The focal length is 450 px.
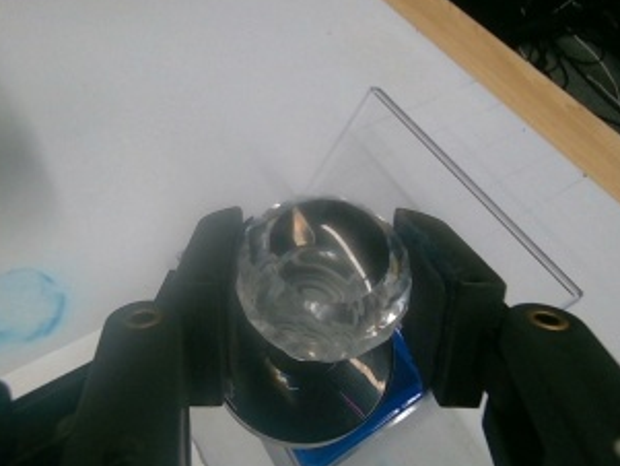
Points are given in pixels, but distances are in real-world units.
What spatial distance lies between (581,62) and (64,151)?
189.8 cm

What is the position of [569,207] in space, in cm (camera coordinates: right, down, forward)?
(18.9, -1.9, 33.9)

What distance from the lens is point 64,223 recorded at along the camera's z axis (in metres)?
0.266

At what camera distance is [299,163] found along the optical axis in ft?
1.053

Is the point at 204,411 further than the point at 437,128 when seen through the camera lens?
No

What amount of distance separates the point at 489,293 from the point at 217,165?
25.6 cm

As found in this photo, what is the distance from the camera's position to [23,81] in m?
0.321

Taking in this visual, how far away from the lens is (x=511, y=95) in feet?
1.404

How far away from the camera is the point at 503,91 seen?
429 mm

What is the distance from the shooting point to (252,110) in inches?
13.46

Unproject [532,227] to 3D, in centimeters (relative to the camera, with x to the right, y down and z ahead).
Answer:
(15.6, -0.4, 32.4)

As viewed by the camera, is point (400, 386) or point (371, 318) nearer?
point (371, 318)

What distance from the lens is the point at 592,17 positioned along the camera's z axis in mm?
1723

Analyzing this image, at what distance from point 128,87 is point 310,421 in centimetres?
31.6

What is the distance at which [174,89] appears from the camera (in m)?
0.341

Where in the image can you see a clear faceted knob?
(322, 281)

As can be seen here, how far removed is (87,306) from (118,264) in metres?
0.029

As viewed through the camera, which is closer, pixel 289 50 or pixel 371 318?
pixel 371 318
